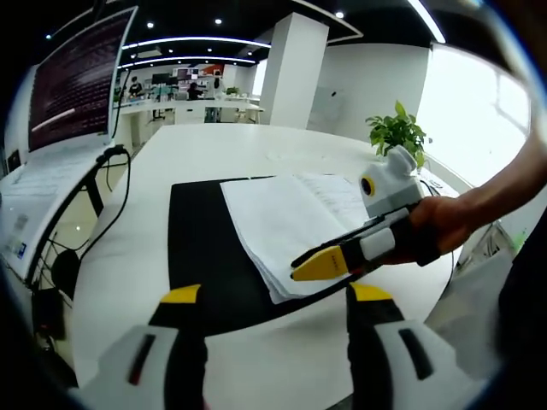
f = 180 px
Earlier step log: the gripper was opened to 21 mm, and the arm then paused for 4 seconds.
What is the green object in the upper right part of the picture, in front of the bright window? It is a leafy green plant.
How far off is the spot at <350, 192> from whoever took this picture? about 45.9 cm
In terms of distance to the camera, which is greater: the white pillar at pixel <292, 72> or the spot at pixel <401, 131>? the white pillar
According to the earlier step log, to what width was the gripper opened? 21 mm.
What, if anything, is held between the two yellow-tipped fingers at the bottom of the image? Nothing.
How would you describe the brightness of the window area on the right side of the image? The window area is very bright and appears overexposed.
